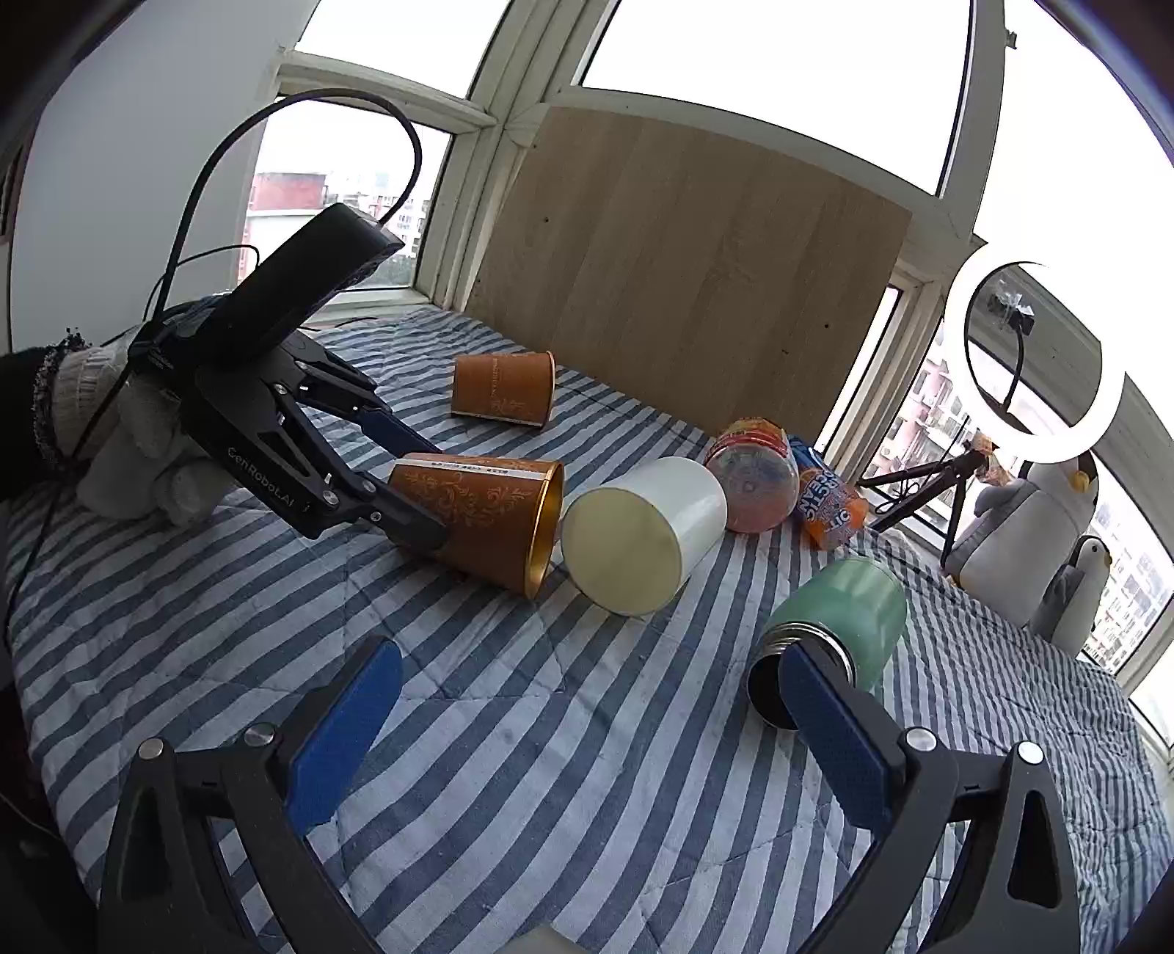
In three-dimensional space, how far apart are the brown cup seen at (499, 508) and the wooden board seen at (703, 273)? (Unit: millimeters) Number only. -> 440
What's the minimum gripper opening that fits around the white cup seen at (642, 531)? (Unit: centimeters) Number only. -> 6.5
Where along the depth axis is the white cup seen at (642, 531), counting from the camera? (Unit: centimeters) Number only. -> 22.0
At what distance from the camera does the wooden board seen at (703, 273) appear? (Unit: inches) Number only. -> 19.1
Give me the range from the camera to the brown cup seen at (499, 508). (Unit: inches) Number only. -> 7.9
